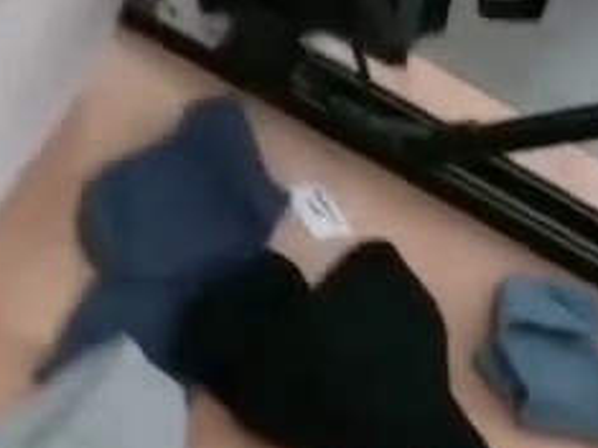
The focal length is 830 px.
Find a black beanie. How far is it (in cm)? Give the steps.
Location: (321, 360)
Edges: (177, 351), (446, 365)
Size in the image = √((446 - 177)² + (365 - 351)²) = 269 px
True size ≈ 15.8 cm
Distance from the camera = focal length × true size / size in the image = 830 × 15.8 / 269 = 48.8 cm
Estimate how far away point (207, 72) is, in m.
0.628
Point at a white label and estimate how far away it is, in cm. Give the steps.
Location: (321, 217)
Edges: (299, 187), (337, 238)
Size in the image = √((337 - 299)² + (238 - 187)²) = 64 px
True size ≈ 4.8 cm
Distance from the camera = focal length × true size / size in the image = 830 × 4.8 / 64 = 62.2 cm
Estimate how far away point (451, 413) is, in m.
0.490
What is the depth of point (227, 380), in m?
0.457
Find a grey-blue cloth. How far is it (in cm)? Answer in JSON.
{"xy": [571, 393], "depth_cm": 55.5}
